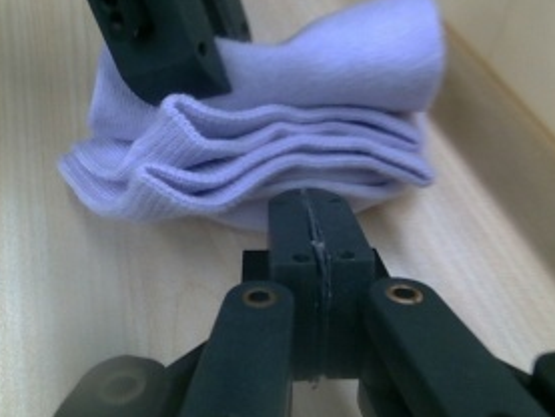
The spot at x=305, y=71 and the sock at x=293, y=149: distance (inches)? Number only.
0.6
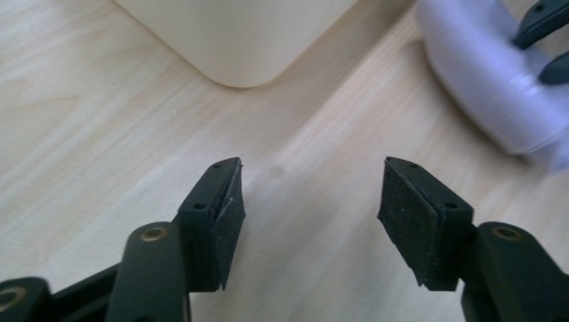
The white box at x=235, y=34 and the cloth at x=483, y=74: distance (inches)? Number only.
4.6
